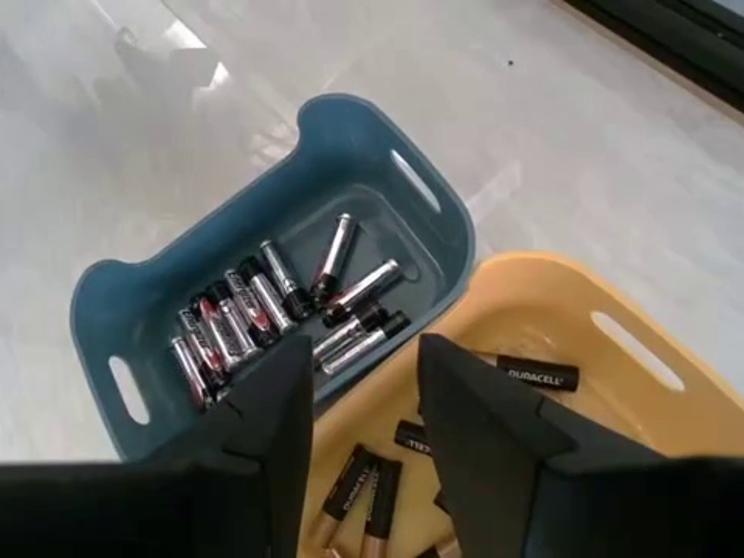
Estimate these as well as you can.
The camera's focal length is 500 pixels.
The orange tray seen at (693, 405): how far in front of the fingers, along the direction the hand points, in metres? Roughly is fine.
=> 0.03m.
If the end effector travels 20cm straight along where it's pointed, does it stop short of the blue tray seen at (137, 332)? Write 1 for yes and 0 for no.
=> 0
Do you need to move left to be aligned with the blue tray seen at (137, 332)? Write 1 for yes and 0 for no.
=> 1
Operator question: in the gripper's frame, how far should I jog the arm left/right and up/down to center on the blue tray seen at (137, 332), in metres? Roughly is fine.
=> 0.10m to the left, 0.05m down.
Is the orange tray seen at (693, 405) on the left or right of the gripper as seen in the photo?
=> Right.
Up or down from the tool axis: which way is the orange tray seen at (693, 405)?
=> Down.
